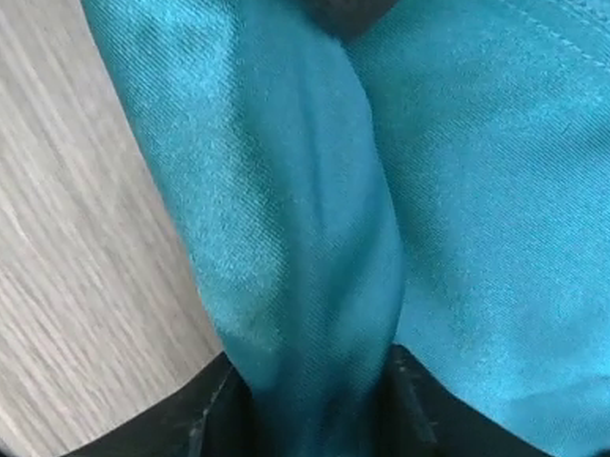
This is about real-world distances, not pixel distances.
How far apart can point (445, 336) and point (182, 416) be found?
8.0cm

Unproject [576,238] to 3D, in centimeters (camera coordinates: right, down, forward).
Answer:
(6.5, 0.2, 14.6)

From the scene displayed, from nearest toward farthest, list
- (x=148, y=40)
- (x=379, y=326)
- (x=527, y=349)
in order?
(x=148, y=40), (x=379, y=326), (x=527, y=349)

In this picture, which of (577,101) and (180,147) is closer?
(180,147)

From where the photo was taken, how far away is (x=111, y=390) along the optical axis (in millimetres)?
151

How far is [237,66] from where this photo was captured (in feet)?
0.333

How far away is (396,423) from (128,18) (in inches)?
3.37

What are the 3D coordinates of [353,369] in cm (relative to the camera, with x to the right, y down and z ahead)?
(1.0, 2.9, 12.4)

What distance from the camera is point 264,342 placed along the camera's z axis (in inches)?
4.52

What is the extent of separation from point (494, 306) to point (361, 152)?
0.057 metres

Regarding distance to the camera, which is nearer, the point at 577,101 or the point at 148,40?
the point at 148,40

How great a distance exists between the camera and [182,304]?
0.146 m

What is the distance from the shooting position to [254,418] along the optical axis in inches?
5.06

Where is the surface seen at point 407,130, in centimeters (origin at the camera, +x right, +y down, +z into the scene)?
(2.2, -2.1, 13.6)

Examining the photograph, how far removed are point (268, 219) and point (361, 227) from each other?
0.022 metres

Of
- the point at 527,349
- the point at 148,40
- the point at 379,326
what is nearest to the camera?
the point at 148,40

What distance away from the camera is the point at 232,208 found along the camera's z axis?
108 millimetres

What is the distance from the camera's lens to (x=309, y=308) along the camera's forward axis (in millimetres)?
114

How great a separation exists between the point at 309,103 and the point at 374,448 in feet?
0.244

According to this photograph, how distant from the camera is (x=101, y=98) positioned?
0.430ft

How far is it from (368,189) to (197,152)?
35 mm

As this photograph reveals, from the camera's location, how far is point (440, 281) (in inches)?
5.79

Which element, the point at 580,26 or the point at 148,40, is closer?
the point at 148,40
